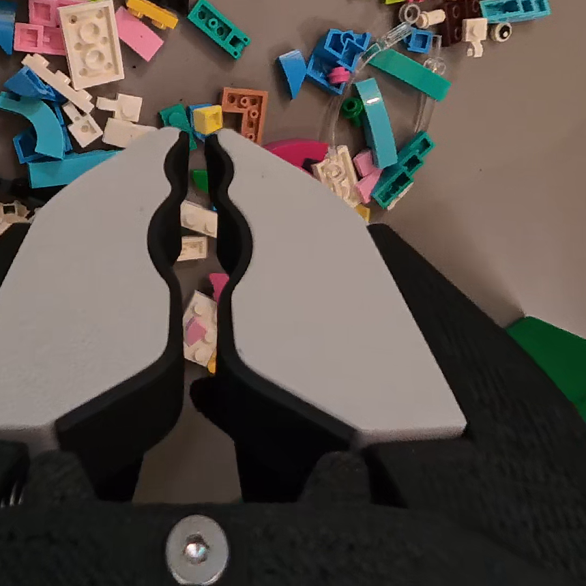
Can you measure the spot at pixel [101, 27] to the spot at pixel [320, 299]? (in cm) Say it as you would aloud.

Eleven centimetres

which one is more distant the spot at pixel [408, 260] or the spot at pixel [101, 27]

The spot at pixel [101, 27]

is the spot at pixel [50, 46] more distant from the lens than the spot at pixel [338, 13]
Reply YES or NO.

NO

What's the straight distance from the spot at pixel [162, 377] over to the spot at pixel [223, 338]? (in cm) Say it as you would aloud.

One centimetre

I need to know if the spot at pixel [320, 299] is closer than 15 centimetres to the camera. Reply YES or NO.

YES

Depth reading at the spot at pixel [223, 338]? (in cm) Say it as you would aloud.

Eight centimetres

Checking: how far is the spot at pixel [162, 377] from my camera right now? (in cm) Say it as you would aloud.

Seven centimetres

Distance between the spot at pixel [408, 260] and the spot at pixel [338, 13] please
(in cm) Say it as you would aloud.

Thirteen centimetres

